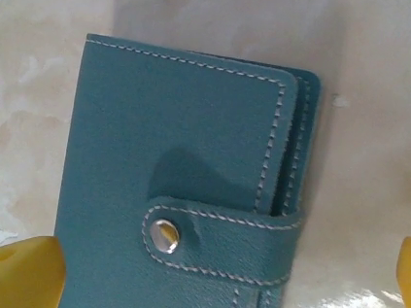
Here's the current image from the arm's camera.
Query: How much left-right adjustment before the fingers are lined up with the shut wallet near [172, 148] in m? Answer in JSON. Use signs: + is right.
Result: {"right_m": -0.017}
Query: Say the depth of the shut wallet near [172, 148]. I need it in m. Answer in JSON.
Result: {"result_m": 0.112}
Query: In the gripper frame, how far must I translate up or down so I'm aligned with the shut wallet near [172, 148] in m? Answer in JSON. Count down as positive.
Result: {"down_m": -0.014}
